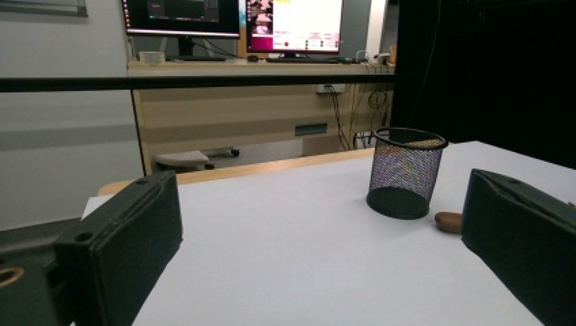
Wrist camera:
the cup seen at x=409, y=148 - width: 7.5 cm
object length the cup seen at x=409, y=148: 12.4 cm
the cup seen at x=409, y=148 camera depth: 33.5 cm
